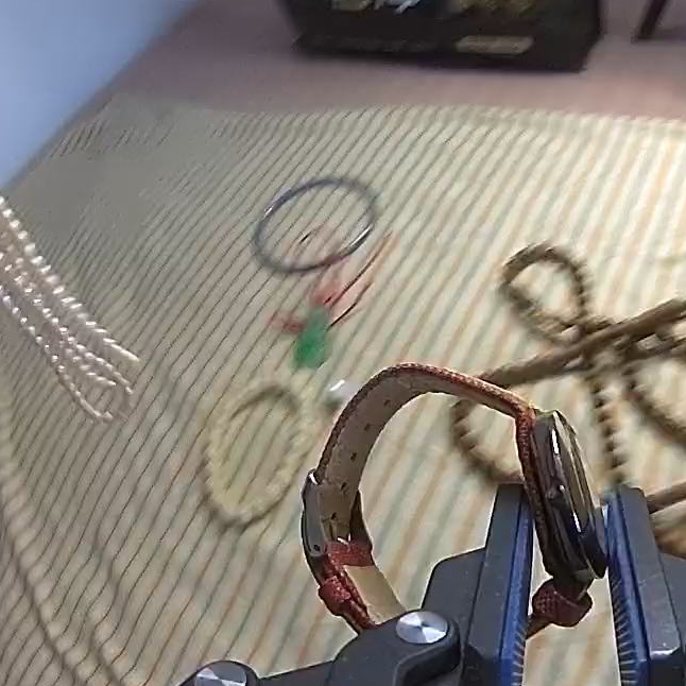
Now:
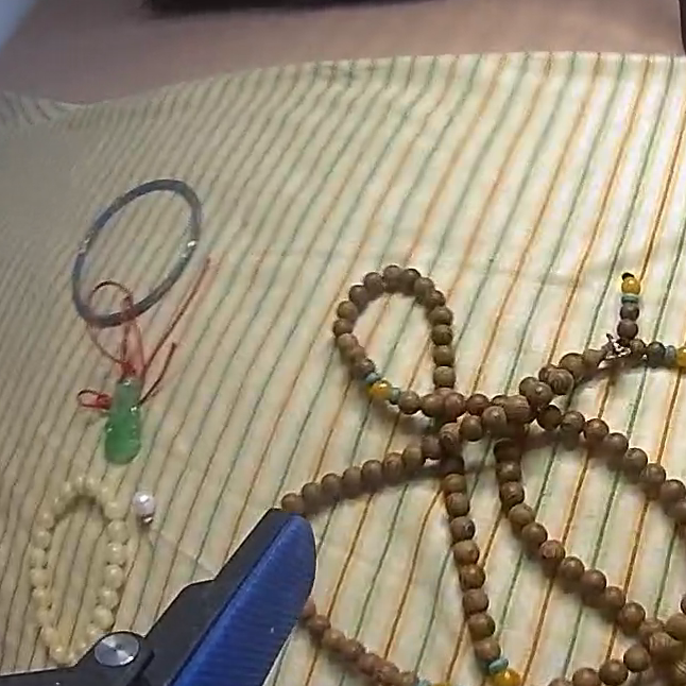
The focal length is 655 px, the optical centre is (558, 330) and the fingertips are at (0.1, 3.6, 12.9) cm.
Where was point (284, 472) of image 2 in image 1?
[463, 367]
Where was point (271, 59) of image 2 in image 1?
[425, 102]
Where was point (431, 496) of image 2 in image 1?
[575, 383]
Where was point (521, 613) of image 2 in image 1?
[642, 452]
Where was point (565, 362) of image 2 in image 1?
[666, 307]
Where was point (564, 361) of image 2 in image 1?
[665, 306]
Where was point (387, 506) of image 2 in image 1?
[544, 387]
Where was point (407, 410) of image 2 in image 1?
[557, 330]
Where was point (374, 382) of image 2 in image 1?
[532, 313]
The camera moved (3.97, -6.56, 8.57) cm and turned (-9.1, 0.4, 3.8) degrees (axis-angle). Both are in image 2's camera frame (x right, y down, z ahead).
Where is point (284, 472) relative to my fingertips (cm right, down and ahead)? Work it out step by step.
In image 1: (463, 367)
Lens distortion: large, but it mostly cancels out here
Corrected for the turn = (463, 367) rotated by (9.1, -0.4, -3.8) degrees = (457, 269)
Shift in y = 269 - 472 = -203 px
Pixels from centre = 269 - 330 = -61 px
Depth = (focal length · move down - pixels from centre · move ahead) / shift = (655 · (-6.56) - (-61) · 8.57) / (-203) = (-4296.8 - (-522.77)) / (-203) = -3774.03 / (-203) = 18.6 cm
Right of the camera ≈ -8.5 cm
Down from the camera ≈ 4.4 cm
Offset = (right, down, depth) - fingertips = (-8.5, 4.4, 18.6) - (0.1, 3.6, 12.9) = (-8.6, 0.8, 5.7) cm
If I closed now, would that point be between the fingertips? no
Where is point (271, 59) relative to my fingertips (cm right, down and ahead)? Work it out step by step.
In image 1: (425, 102)
Lens distortion: too large to triangulate
Depth by eye ≈ 27.7 cm
Right of the camera ≈ -14.0 cm
Down from the camera ≈ -13.2 cm
Offset = (right, down, depth) - fingertips = (-14.0, -13.2, 27.7) - (0.1, 3.6, 12.9) = (-14.1, -16.8, 14.8) cm
If I closed now, would that point be between the fingertips? no
